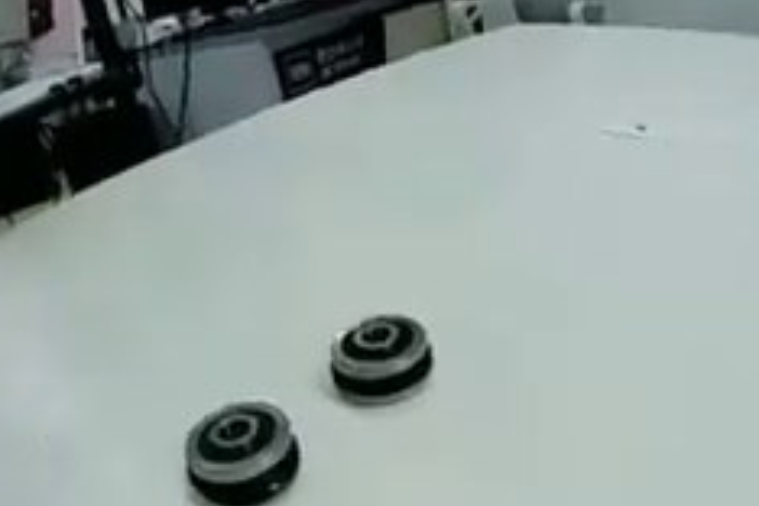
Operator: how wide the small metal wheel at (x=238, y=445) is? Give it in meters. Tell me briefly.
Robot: 0.039 m wide.
